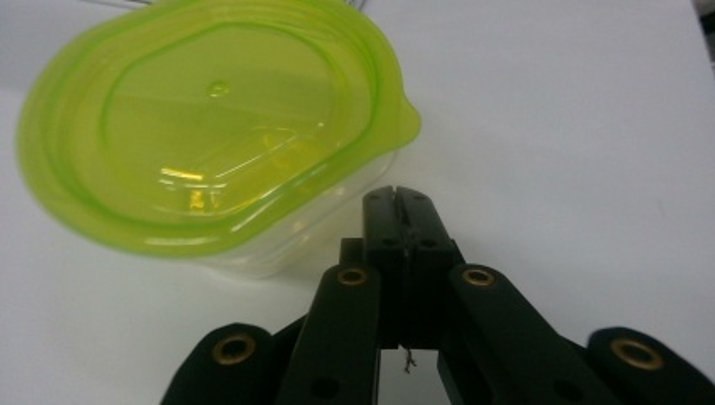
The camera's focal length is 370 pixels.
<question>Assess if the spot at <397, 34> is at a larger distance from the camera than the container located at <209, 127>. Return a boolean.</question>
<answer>true</answer>
